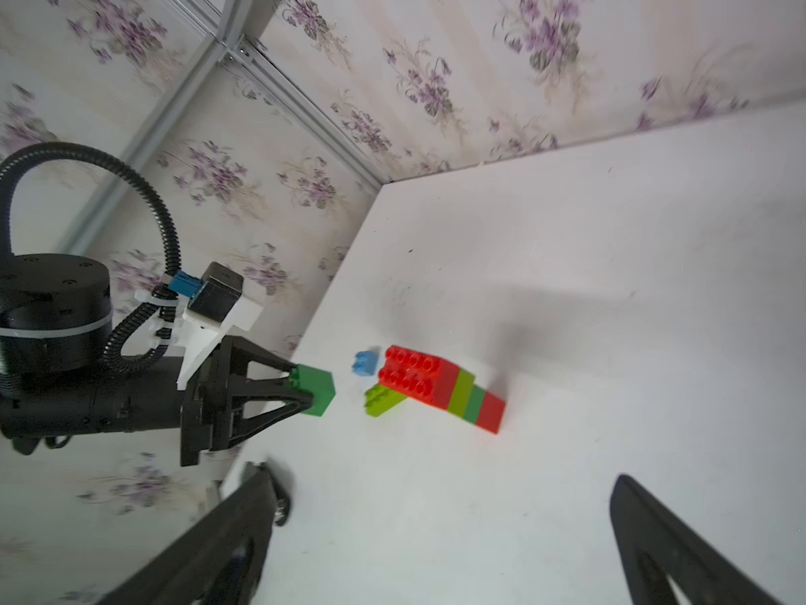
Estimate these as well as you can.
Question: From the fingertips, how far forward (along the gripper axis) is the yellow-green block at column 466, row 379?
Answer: 15.3 cm.

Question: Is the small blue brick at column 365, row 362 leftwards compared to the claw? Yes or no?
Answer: Yes.

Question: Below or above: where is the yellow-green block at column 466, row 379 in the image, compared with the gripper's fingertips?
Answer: Above.

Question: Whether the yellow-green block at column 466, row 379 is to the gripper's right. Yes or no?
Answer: Yes.

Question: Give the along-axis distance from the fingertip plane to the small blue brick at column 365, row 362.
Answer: 35.7 cm.

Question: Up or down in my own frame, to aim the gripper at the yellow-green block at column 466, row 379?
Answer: Down.

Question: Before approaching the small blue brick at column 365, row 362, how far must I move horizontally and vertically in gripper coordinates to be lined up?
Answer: Left 10.8 cm, down 21.9 cm.

